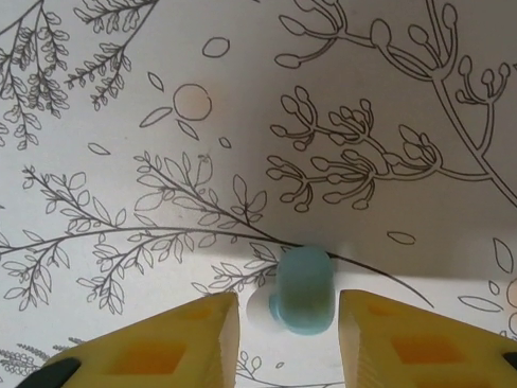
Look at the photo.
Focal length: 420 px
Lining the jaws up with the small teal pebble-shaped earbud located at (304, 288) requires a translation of 0.4 centimetres to the right and 0.2 centimetres up.
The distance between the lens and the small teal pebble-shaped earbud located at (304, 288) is 9.6 centimetres.
